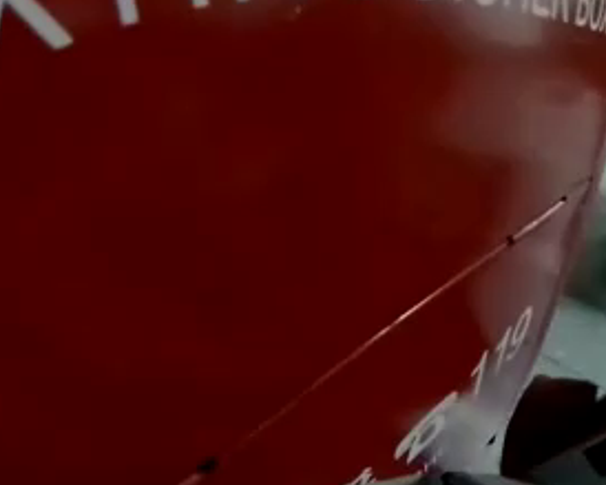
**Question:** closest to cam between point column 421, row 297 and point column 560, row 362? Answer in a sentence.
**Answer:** Weighing point column 421, row 297 against point column 560, row 362 for camera distance, the nearer is point column 421, row 297.

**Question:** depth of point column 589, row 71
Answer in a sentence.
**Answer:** Looking through the camera, point column 589, row 71 is about 9.5 cm away.

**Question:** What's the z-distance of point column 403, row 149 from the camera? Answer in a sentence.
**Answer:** From the look of it, point column 403, row 149 is 6.8 cm from the camera.

